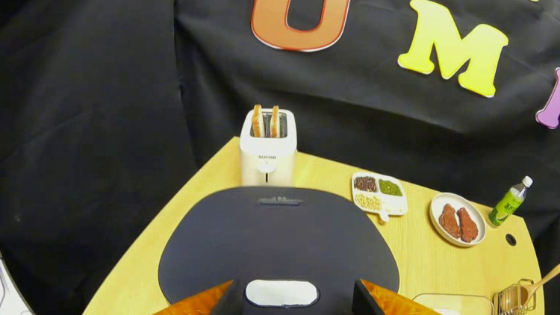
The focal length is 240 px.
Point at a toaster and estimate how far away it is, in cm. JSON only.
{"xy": [269, 145], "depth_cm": 43.9}
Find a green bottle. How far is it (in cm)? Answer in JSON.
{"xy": [510, 201], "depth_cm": 47.9}
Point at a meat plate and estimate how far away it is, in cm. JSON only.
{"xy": [458, 219], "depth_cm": 54.6}
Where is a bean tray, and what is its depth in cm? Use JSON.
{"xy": [379, 193], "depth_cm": 58.2}
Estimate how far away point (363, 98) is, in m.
0.630
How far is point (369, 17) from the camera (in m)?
0.460
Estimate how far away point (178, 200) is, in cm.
48.5
